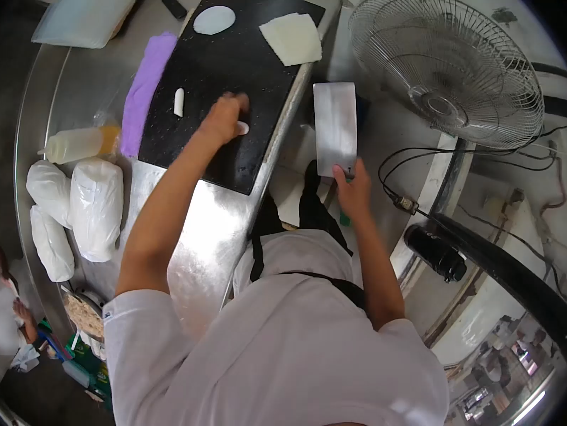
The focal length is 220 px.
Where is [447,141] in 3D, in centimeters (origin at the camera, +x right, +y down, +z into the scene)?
(52.5, -23.2, 52.1)

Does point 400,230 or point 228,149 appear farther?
point 400,230

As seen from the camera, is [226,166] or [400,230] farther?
[400,230]

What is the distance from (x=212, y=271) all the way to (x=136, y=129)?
1.501ft

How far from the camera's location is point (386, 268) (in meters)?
0.39

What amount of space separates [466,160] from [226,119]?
0.75m

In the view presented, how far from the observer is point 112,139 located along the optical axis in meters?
0.41

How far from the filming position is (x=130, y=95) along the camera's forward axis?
396mm

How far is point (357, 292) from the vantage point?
455mm

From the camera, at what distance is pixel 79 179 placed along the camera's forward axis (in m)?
0.34

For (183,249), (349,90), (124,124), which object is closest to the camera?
(349,90)

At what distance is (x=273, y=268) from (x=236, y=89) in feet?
1.33

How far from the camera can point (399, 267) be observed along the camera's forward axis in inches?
25.79

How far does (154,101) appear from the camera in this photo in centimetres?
41.6

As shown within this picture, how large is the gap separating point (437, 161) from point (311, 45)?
502mm

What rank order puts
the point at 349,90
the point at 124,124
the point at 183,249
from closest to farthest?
the point at 349,90, the point at 124,124, the point at 183,249

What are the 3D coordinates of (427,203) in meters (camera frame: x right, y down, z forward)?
(0.469, -0.037, 0.598)

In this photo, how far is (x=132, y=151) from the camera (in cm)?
45.2

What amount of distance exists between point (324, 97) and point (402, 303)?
0.44m

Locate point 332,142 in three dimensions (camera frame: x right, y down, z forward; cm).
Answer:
(10.2, -14.7, 42.9)

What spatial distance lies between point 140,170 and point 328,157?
476 mm

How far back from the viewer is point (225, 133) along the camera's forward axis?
0.36m

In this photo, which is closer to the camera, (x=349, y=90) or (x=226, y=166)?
(x=349, y=90)
